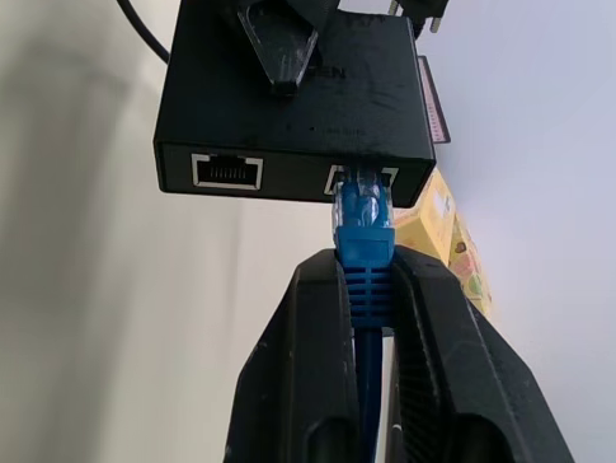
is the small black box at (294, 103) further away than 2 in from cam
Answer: yes
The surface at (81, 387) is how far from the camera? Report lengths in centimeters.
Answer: 17.4 cm
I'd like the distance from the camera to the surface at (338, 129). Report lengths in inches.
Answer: 4.4 in
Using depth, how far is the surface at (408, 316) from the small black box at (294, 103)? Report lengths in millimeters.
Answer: 59 mm
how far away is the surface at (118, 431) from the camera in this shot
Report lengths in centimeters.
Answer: 18.3 cm
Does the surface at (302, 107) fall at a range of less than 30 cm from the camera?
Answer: yes
